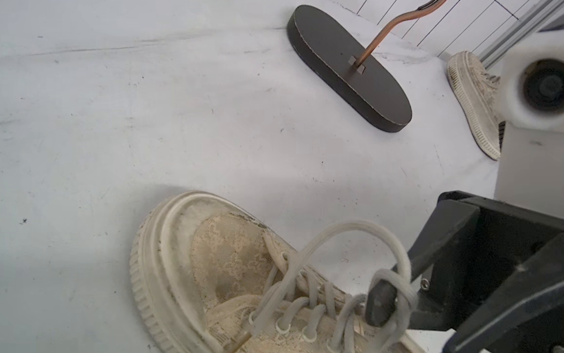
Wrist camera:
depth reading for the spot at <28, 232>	18.3cm.
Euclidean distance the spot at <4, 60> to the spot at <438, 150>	54.3cm.
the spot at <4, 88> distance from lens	21.9cm.
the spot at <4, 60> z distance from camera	22.9cm.
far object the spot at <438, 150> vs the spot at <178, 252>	The spot at <438, 150>.
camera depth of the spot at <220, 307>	17.5cm.
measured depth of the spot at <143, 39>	30.9cm.
